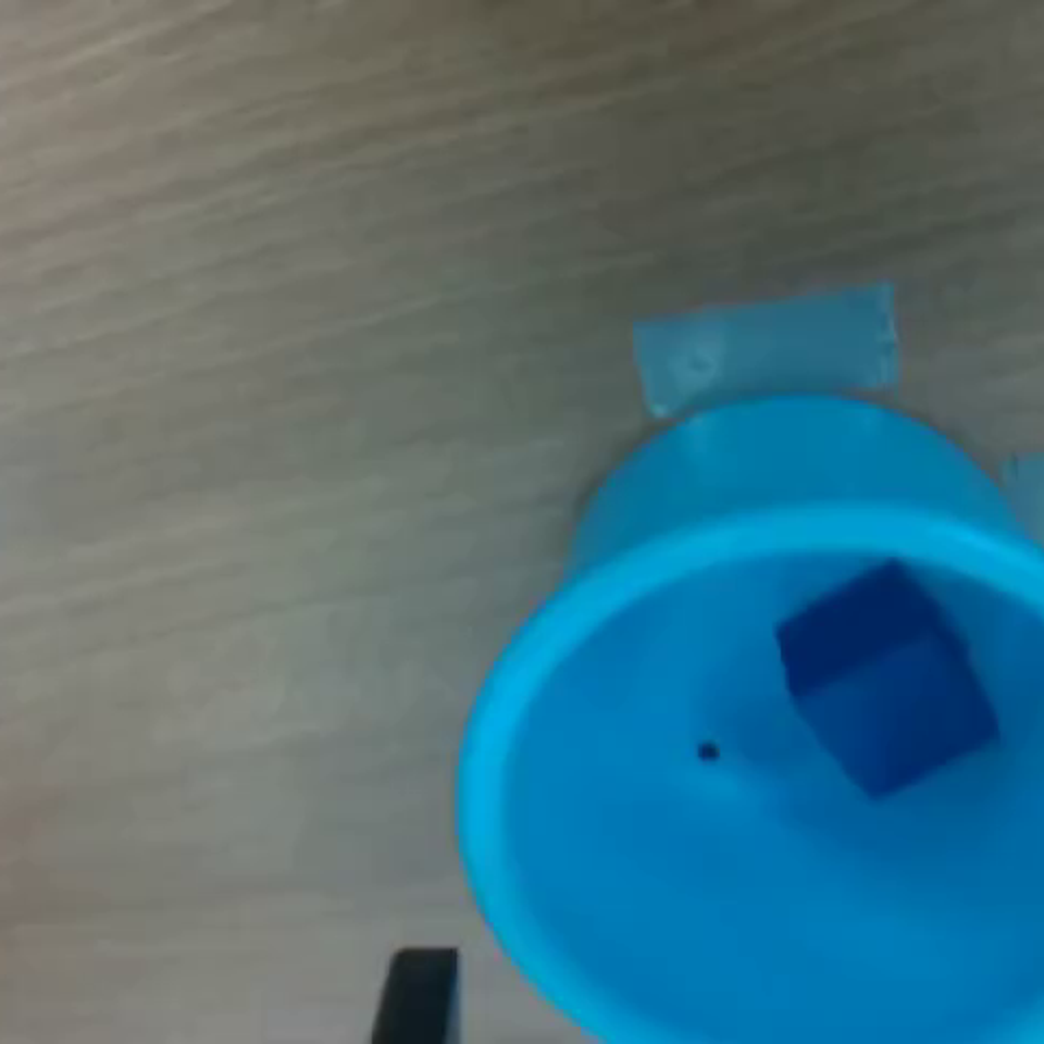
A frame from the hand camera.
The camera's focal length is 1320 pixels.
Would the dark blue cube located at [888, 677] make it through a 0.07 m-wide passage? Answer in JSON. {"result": true}
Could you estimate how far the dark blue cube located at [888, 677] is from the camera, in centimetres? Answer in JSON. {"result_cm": 22}
